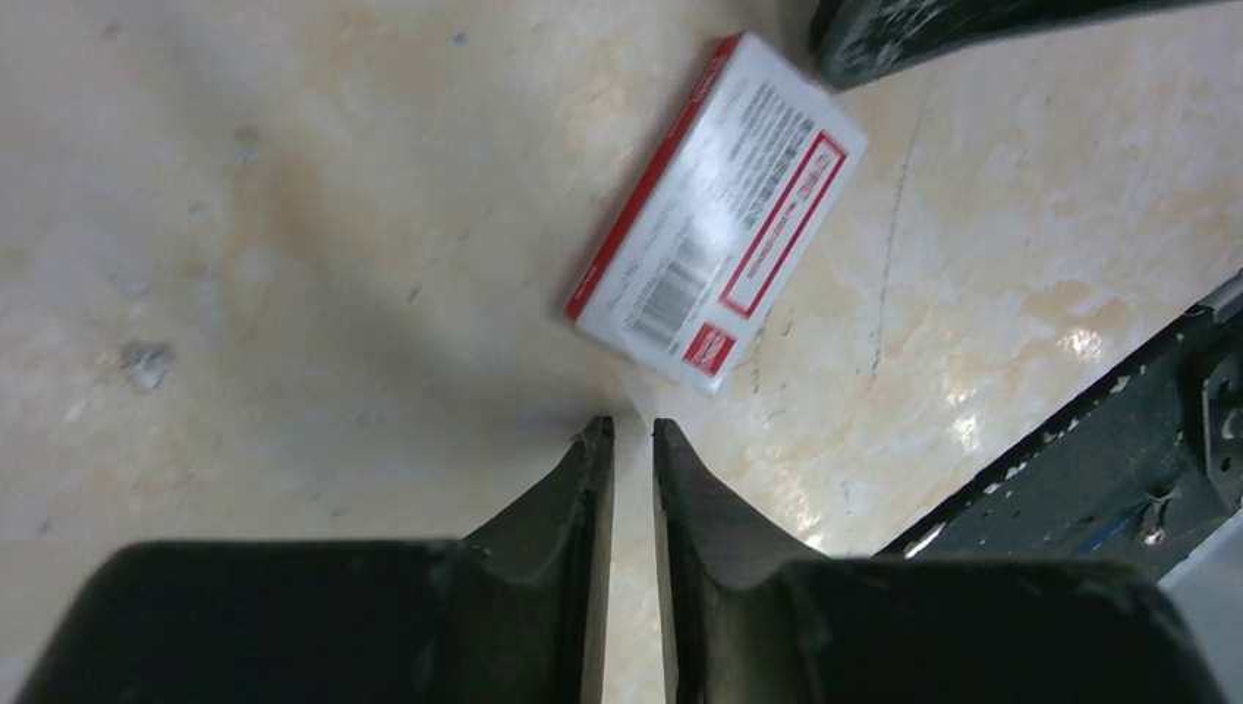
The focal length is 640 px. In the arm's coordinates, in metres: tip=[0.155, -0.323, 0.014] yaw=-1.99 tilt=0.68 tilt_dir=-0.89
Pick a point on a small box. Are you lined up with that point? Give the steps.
Small box: at (761, 147)
Going straight down, the gripper lands at: (622, 423)
Offset right in the image ≈ 0.026 m
Offset up in the image ≈ 0.064 m
Image right, in the arm's axes = (cos(yaw), sin(yaw)) = (cos(-1.99), sin(-1.99)) = (-0.407, -0.913)
Image up, in the arm's axes = (-sin(yaw), cos(yaw)) = (0.913, -0.407)
Move = offset right · image right + offset up · image up = 0.026 · (-0.407, -0.913) + 0.064 · (0.913, -0.407) = (0.048, -0.050) m
Goal = tip + move = (0.155, -0.323) + (0.048, -0.050) = (0.203, -0.373) m
Distance to move = √(0.048² + (-0.050)²) = 0.069 m
Lined up (within 0.02 m)? 0.069 ≥ 0.02, so no
